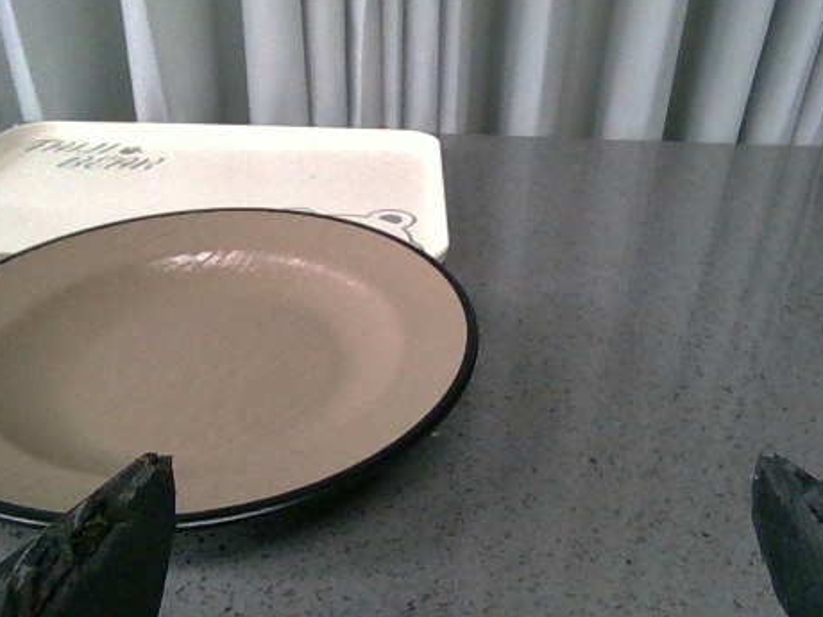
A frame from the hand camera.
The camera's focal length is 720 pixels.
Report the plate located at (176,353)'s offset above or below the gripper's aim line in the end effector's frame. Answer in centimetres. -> down by 10.7 cm
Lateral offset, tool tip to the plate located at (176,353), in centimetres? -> left by 10.6 cm
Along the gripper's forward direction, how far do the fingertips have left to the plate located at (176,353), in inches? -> approx. 7.7 in
